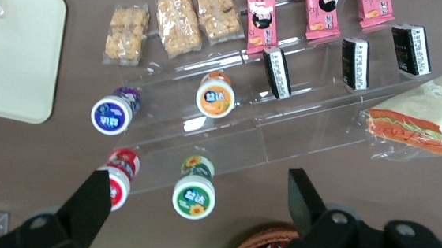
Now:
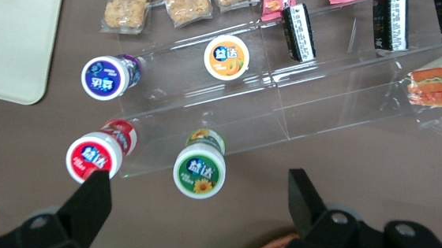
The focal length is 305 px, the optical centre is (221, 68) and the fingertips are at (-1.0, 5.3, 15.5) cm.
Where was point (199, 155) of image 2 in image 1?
[193, 186]
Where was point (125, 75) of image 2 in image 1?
[128, 113]
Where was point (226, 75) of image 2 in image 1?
[215, 114]
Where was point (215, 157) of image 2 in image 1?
[206, 187]
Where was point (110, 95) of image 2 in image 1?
[116, 131]
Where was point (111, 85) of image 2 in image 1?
[117, 122]
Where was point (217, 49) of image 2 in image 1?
[207, 92]
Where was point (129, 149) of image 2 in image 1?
[134, 175]
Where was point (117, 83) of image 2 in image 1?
[123, 121]
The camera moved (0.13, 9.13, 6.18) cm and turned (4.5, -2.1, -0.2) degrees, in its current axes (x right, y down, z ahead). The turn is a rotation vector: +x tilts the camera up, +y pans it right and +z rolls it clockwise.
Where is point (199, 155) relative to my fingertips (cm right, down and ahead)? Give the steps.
In image 1: (193, 186)
Lens distortion: small
Without the rotation = (193, 186) rotated by (-4.5, 2.1, 0.2) degrees = (203, 214)
Shift in y = 214 − 155 = 59 px
Pixels from centre = 214 − 68 = 146 px
Depth = (focal length × move down − pixels from centre × move ahead) / shift = (305 × 9.13 − 146 × 6.18) / 59 = (2784.65 − 902.28) / 59 = 1882.37 / 59 = 31.9 cm
Right of the camera = (x − centre x) × depth / focal length = (199 − 221) × 31.9 / 305 = -2.3 cm
Down from the camera = (y − centre y) × depth / focal length = (155 − 68) × 31.9 / 305 = 9.1 cm
From the fingertips = (right, down, depth) − fingertips = (-2.3, 9.1, 31.9) − (-1.0, 5.3, 15.5) = (-1.3, 3.8, 16.4) cm
Between the fingers? no
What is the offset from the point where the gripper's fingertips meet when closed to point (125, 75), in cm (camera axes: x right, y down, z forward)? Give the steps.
In image 1: (128, 113)
Lens distortion: small
Without the rotation = (128, 113) rotated by (-4.5, 2.1, 0.2) degrees = (139, 137)
Shift in y = 137 − 75 = 62 px
Pixels from centre = 137 − 68 = 69 px
Depth = (focal length × move down − pixels from centre × move ahead) / shift = (305 × 9.13 − 69 × 6.18) / 62 = (2784.65 − 426.42) / 62 = 2358.23 / 62 = 38.0 cm
Right of the camera = (x − centre x) × depth / focal length = (125 − 221) × 38.0 / 305 = -12.0 cm
Down from the camera = (y − centre y) × depth / focal length = (75 − 68) × 38.0 / 305 = 0.9 cm
From the fingertips = (right, down, depth) − fingertips = (-12.0, 0.9, 38.0) − (-1.0, 5.3, 15.5) = (-11.0, -4.4, 22.5) cm
Between the fingers? no
